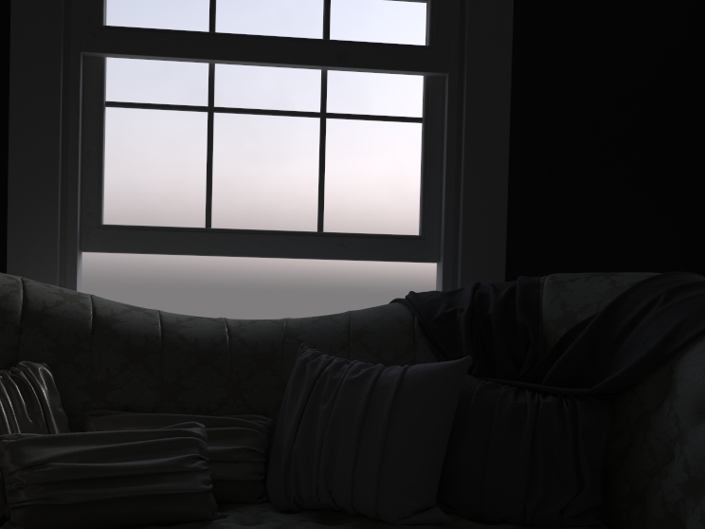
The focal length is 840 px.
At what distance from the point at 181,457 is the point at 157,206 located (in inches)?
51.9

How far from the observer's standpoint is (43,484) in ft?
6.38

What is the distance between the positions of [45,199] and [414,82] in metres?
1.46

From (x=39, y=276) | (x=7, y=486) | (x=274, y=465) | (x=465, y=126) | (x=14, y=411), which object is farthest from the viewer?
(x=465, y=126)

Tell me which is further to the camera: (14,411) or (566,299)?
(566,299)

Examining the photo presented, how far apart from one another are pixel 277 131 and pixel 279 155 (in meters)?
0.09

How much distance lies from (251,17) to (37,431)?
68.9 inches

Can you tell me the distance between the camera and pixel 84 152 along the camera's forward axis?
3120mm

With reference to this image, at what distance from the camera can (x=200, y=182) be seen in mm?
3202

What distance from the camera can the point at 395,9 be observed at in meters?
3.27

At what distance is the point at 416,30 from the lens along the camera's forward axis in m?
3.28

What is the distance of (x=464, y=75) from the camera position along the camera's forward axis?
10.7ft

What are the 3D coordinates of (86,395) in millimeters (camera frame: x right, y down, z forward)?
(-781, 385, 2435)

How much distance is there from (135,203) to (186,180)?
206 mm

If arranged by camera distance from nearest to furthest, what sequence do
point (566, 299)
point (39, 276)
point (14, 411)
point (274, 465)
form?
1. point (14, 411)
2. point (274, 465)
3. point (566, 299)
4. point (39, 276)

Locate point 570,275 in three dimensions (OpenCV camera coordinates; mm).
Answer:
(683, 35, 2645)

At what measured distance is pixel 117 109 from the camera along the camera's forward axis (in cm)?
317

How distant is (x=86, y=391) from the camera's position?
2441 millimetres

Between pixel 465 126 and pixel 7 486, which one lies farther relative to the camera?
pixel 465 126

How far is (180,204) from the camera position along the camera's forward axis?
319cm

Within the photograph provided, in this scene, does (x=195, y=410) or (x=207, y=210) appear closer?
(x=195, y=410)

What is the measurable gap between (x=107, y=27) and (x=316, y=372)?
5.17ft

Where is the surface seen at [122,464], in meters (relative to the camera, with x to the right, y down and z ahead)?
(-0.56, 0.49, 2.02)
